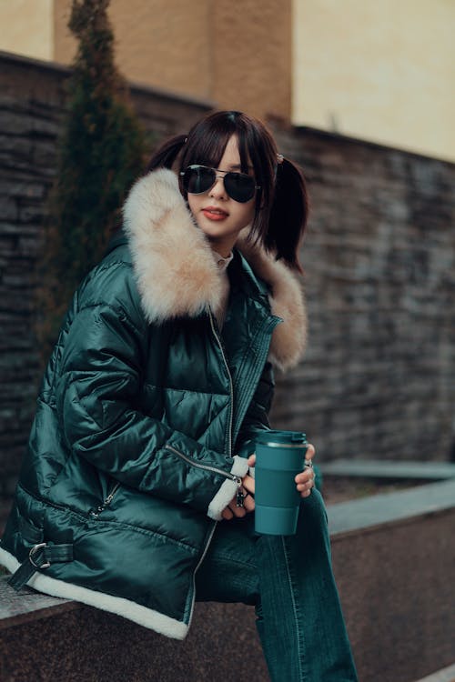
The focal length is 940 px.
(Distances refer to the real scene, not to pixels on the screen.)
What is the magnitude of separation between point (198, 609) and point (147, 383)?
0.84 m

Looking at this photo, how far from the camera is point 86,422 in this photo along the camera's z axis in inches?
82.7

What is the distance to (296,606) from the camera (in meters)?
2.27

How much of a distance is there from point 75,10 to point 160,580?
106 inches

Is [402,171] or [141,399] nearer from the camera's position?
[141,399]

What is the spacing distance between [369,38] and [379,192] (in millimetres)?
1095

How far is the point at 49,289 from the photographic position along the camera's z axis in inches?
160

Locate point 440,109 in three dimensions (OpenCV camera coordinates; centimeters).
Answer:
(168, -182, 737)

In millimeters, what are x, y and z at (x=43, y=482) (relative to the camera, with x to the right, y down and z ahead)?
(-432, 332, 2201)

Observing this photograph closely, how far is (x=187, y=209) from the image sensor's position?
7.74 ft

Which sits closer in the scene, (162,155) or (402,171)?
(162,155)

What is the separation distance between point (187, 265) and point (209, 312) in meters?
0.14

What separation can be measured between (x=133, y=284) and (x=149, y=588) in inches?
27.7

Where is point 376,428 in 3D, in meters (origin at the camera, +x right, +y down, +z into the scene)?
(1.09, 0.64, 6.88)

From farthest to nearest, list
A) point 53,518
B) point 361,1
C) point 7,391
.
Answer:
point 361,1
point 7,391
point 53,518

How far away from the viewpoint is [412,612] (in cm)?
373

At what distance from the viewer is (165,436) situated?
7.08 ft

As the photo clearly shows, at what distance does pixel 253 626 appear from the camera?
301cm

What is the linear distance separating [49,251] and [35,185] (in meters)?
0.44

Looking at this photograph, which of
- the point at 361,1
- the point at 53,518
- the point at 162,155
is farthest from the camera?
the point at 361,1

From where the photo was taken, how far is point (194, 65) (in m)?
5.45

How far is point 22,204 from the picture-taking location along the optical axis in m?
4.28

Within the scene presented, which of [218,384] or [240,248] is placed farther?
[240,248]
